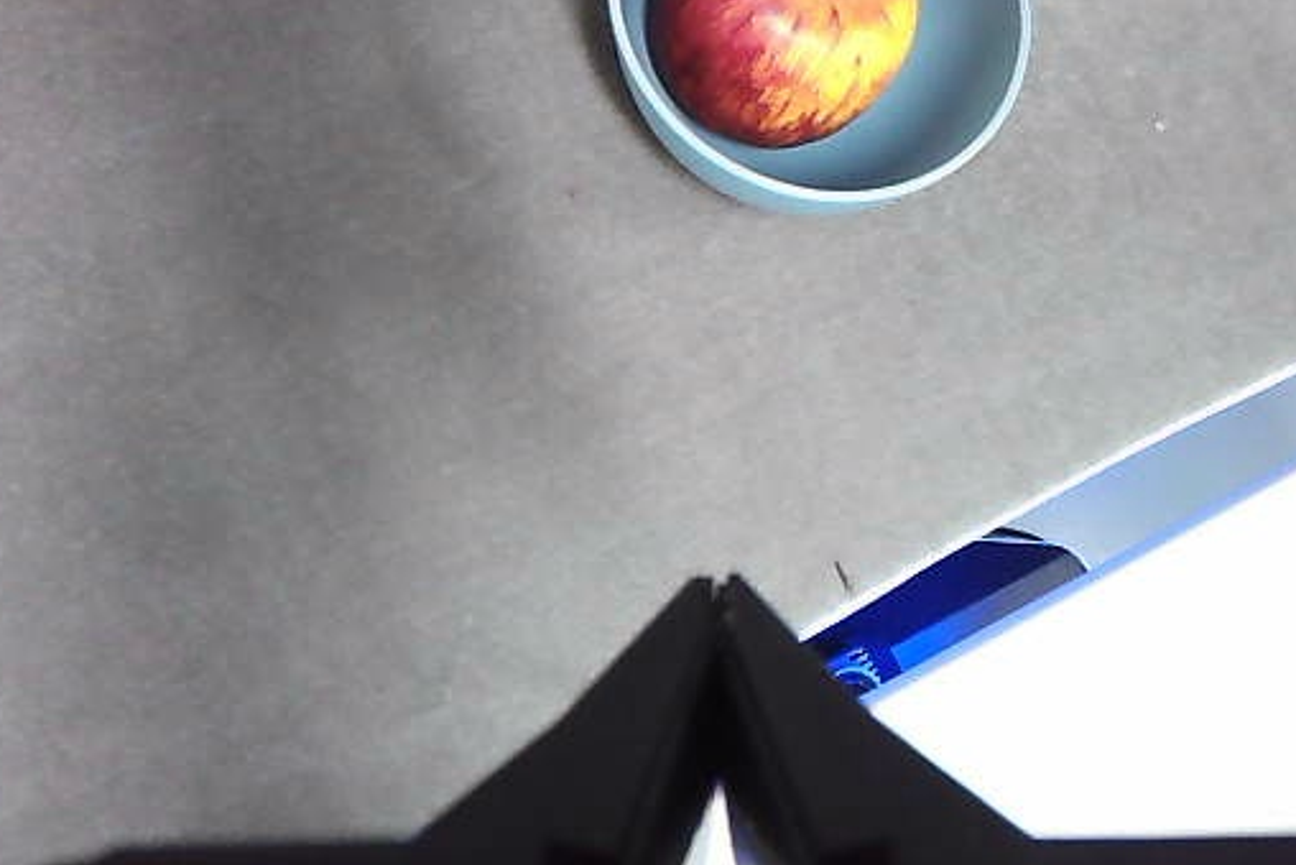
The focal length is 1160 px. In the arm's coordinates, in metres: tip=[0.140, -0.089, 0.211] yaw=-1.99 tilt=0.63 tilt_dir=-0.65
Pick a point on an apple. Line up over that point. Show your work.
Apple: pixel (787, 1)
Going straight down, the gripper lands at: (596, 673)
Offset right in the picture ≈ 0.042 m
Offset up in the picture ≈ 0.170 m
Picture right, in the arm's axes = (cos(yaw), sin(yaw)) = (cos(-1.99), sin(-1.99)) = (-0.407, -0.913)
Picture up, in the arm's axes = (-sin(yaw), cos(yaw)) = (0.913, -0.407)
Move = offset right × picture right + offset up × picture up = 0.042 × (-0.407, -0.913) + 0.170 × (0.913, -0.407) = (0.138, -0.108) m
Target = tip + move = (0.140, -0.089) + (0.138, -0.108) = (0.278, -0.197) m
Distance to move = √(0.138² + (-0.108)²) = 0.175 m
Lined up already (within 0.02 m)? 0.175 ≥ 0.02, so no
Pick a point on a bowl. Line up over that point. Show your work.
Bowl: pixel (965, 57)
Going straight down, the gripper lands at: (596, 673)
Offset right in the picture ≈ 0.100 m
Offset up in the picture ≈ 0.171 m
Picture right, in the arm's axes = (cos(yaw), sin(yaw)) = (cos(-1.99), sin(-1.99)) = (-0.407, -0.913)
Picture up, in the arm's axes = (-sin(yaw), cos(yaw)) = (0.913, -0.407)
Move = offset right × picture right + offset up × picture up = 0.100 × (-0.407, -0.913) + 0.171 × (0.913, -0.407) = (0.115, -0.161) m
Target = tip + move = (0.140, -0.089) + (0.115, -0.161) = (0.255, -0.250) m
Distance to move = √(0.115² + (-0.161)²) = 0.198 m
Lined up already (within 0.02 m)? 0.198 ≥ 0.02, so no
